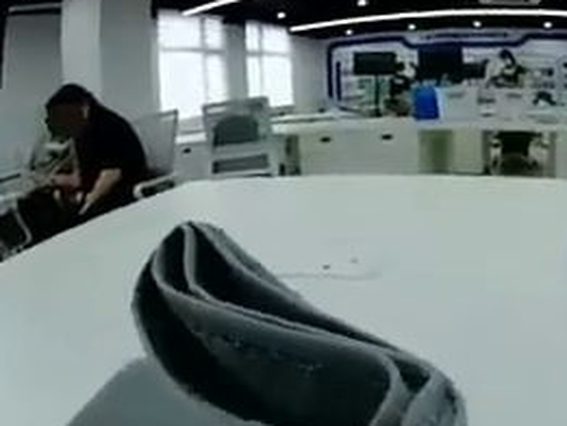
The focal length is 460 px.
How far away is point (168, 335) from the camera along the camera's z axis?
15.4 cm

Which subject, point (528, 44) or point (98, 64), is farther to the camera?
point (528, 44)

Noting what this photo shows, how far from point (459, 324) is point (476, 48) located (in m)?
5.793

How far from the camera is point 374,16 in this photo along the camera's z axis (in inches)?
220.75

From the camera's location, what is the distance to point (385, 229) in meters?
0.641

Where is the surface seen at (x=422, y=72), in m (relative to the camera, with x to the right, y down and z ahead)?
(1.603, -1.743, 5.241)

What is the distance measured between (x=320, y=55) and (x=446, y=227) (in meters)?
5.781

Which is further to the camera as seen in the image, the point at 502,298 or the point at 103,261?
the point at 103,261

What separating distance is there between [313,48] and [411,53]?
1.315 metres

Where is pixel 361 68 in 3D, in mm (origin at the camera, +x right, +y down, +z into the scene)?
(899, -1826, 5529)

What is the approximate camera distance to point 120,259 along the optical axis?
0.676m

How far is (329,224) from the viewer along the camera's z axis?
70.5cm

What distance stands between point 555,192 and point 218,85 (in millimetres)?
5832

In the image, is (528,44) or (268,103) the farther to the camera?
(528,44)

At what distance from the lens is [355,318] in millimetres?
390

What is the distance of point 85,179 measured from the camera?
2198 mm

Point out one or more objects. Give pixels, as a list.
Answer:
- towel (227, 403)

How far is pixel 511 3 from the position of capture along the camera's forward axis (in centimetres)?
486.8
